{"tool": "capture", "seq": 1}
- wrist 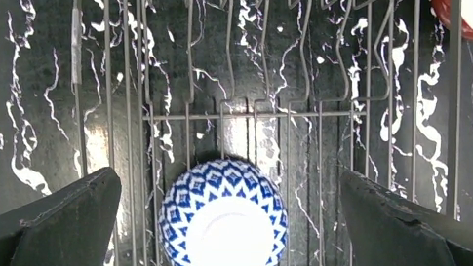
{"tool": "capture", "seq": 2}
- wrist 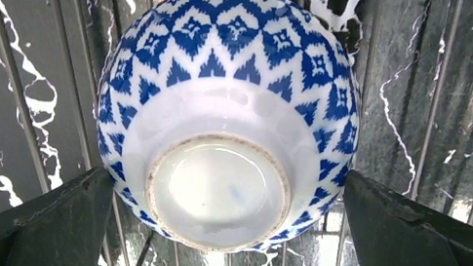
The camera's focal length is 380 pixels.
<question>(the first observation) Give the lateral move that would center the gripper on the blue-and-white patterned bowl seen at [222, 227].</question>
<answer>Left by 0.9 cm</answer>
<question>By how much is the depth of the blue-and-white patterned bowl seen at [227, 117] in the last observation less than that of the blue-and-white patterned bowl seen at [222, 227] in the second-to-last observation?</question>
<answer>17.0 cm</answer>
